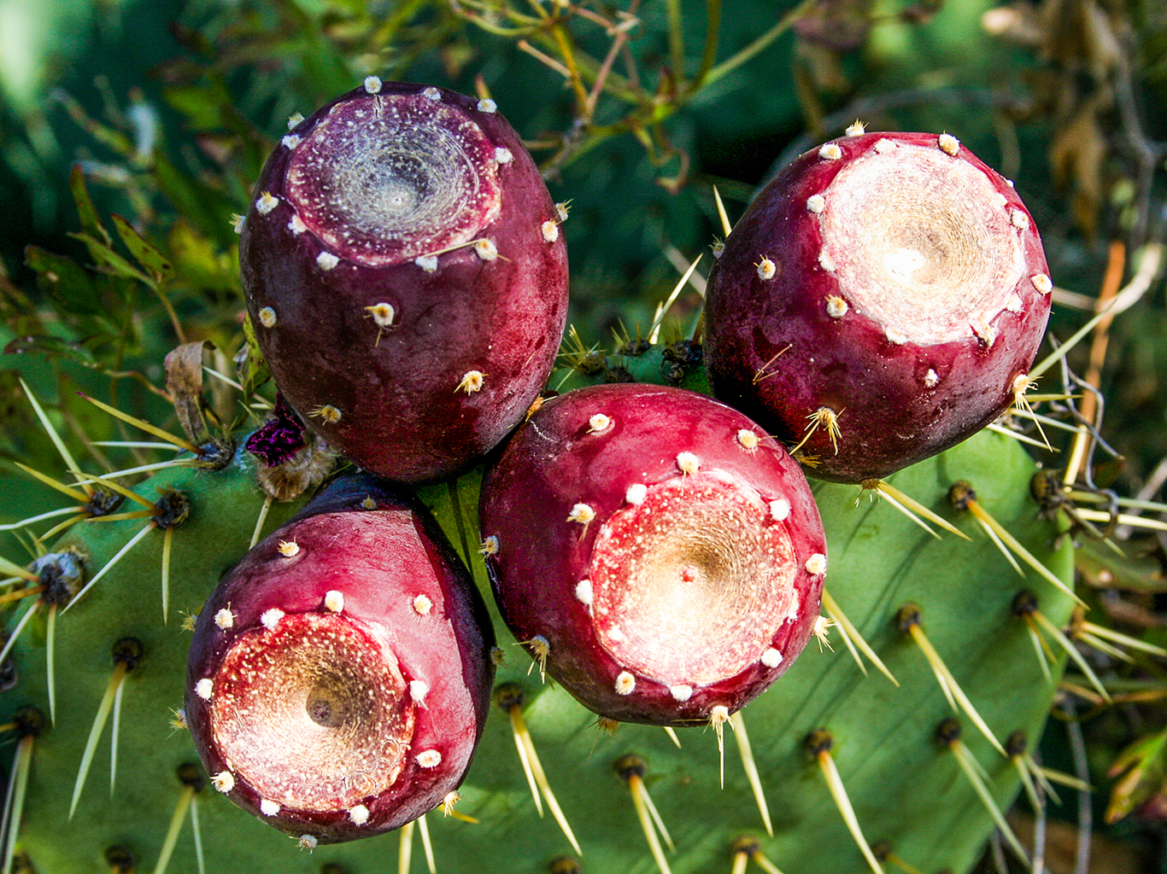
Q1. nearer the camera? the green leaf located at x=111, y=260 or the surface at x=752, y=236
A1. the surface at x=752, y=236

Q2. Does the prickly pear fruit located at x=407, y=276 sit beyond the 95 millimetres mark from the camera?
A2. yep

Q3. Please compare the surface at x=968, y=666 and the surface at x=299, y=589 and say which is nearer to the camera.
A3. the surface at x=299, y=589

